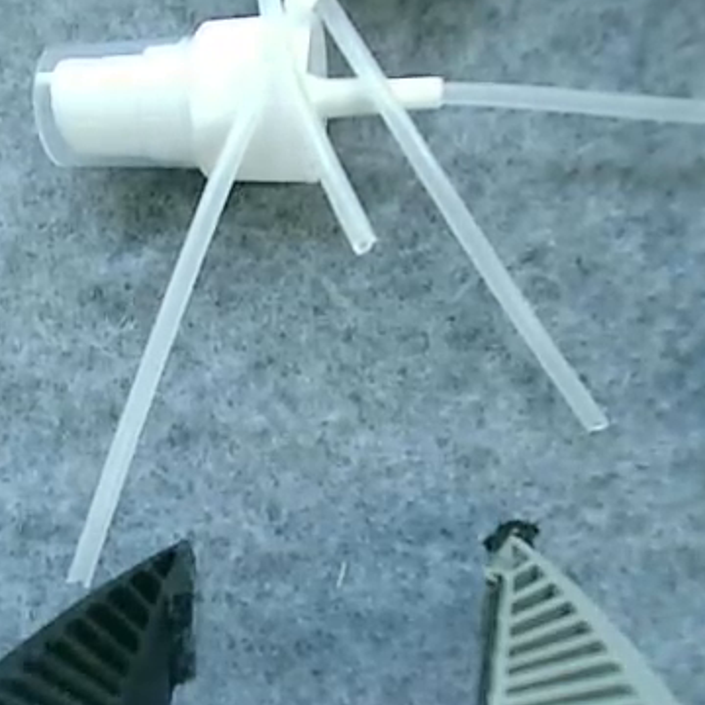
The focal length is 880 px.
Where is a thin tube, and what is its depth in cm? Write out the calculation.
Location: (224, 173)
Endpoints: (75, 581), (253, 94)
Span in the image = √((253 − 75)² + (581 − 94)²) = 519 px
True span ≈ 7.8 cm
Depth = focal length × true span ÷ span in the image = 880 × 7.8 ÷ 519 = 13.2 cm
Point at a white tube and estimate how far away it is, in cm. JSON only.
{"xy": [333, 16], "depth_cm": 13.6}
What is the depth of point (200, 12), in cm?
14.1
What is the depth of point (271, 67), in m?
0.119
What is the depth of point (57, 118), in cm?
12.9
